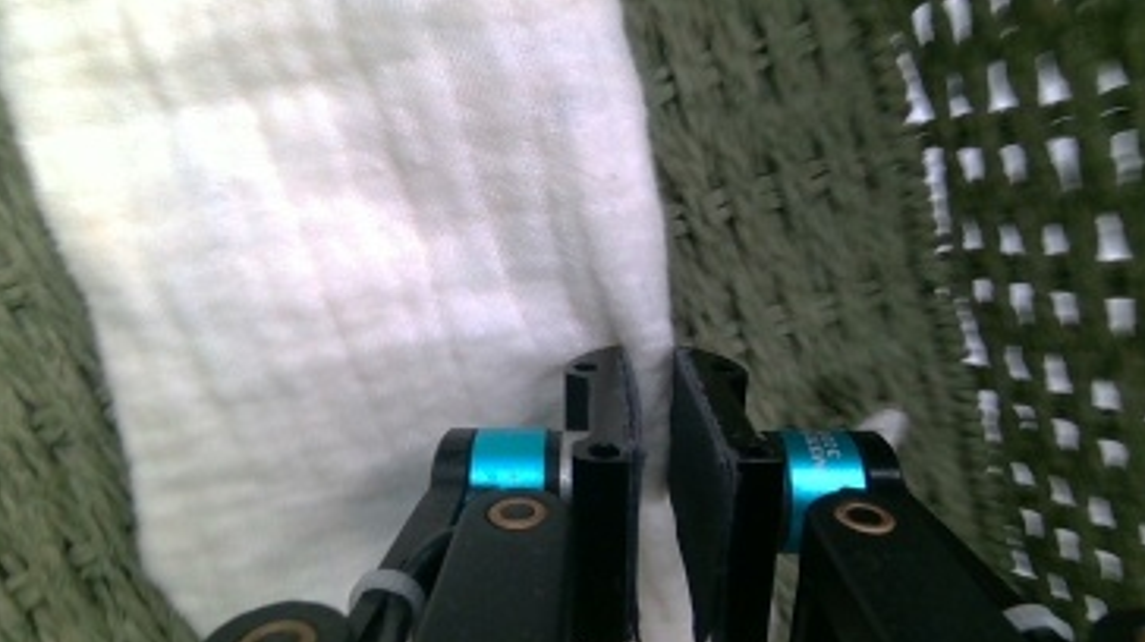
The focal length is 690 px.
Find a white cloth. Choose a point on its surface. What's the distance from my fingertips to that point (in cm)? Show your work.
Where the fingertips would meet: at (640, 419), depth ≈ 11.4 cm
White cloth: at (344, 171), depth ≈ 11.2 cm
Ahead = object depth - fingertip depth = 11.2 - 11.4 = -0.2 cm
Right of the fingertips ≈ -4.9 cm
Down from the fingertips ≈ -4.1 cm
Total distance = sqrt(ahead^2 + right^2 + down^2) = sqrt((-0.2)^2 + (-4.9)^2 + (-4.1)^2) = 6.4 cm
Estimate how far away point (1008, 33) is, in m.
0.104
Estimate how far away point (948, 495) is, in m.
0.148
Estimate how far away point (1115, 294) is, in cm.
10.4
